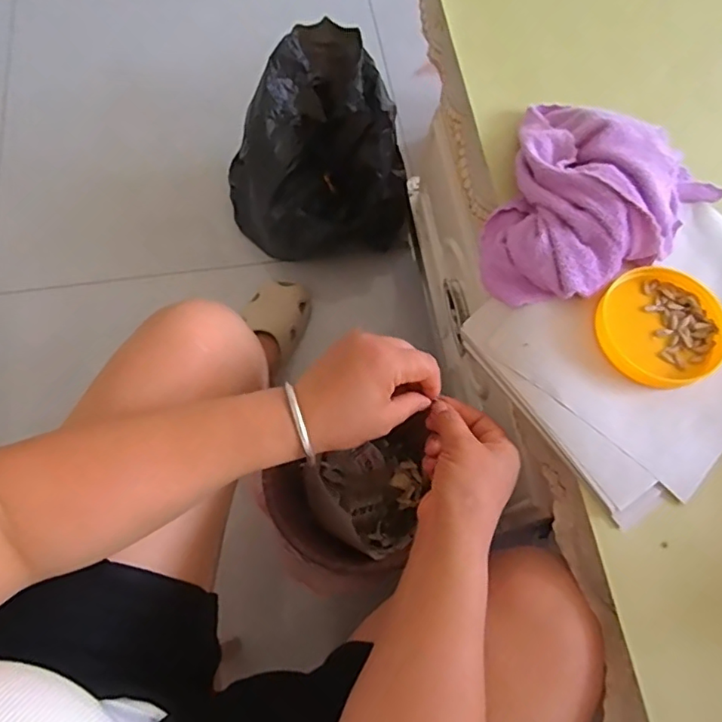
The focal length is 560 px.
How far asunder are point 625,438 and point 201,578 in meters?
0.367

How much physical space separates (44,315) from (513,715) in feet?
3.188

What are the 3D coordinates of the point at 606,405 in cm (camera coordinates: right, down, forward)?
(18.6, 3.4, 41.8)

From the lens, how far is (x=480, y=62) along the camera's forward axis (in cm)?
58.3

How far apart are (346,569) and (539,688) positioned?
0.859ft

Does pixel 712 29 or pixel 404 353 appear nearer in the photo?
pixel 404 353

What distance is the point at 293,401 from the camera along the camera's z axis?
1.317 feet

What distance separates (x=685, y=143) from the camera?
1.851 ft

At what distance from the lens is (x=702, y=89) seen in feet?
1.921

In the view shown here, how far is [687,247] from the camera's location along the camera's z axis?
47.5 cm

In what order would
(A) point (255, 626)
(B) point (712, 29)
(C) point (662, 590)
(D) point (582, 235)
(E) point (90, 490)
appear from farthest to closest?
1. (A) point (255, 626)
2. (B) point (712, 29)
3. (D) point (582, 235)
4. (C) point (662, 590)
5. (E) point (90, 490)

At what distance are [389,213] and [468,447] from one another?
68.1cm

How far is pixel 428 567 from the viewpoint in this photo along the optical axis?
0.367m

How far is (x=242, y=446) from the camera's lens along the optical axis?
38.5 cm

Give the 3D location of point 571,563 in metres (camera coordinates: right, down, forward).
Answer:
(0.158, 0.152, 0.415)

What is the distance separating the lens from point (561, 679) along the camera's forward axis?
1.208ft

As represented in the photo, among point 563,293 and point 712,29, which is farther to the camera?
point 712,29

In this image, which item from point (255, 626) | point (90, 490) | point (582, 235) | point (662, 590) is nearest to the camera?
point (90, 490)

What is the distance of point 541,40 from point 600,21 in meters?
0.076

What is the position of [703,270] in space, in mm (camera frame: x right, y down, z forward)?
(290, -77, 468)

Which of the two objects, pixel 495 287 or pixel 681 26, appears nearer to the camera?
pixel 495 287

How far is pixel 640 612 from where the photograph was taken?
38.4cm

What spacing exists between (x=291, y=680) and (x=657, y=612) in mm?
295
